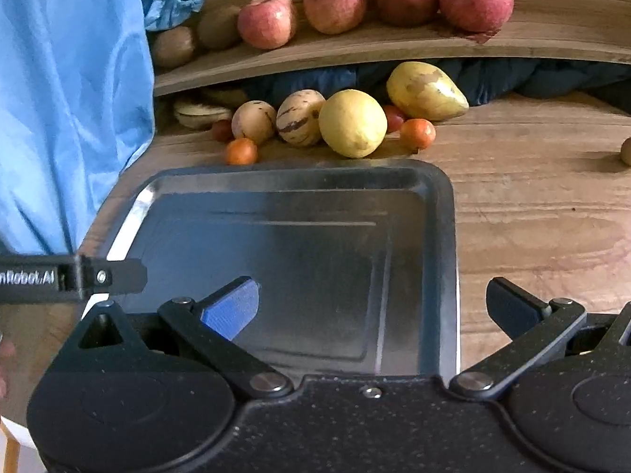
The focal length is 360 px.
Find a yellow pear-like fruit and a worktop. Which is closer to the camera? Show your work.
Yellow pear-like fruit: pixel (427, 92), depth ~ 28.2 cm
Worktop: pixel (580, 210), depth ~ 23.0 cm
Depths: 23.0 < 28.2
Closer: worktop
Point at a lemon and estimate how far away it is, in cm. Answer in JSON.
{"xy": [352, 124], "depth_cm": 26.9}
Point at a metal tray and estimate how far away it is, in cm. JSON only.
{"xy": [293, 248], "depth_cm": 25.6}
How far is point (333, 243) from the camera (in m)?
0.25
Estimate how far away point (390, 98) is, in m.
0.33
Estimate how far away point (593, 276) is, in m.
0.20
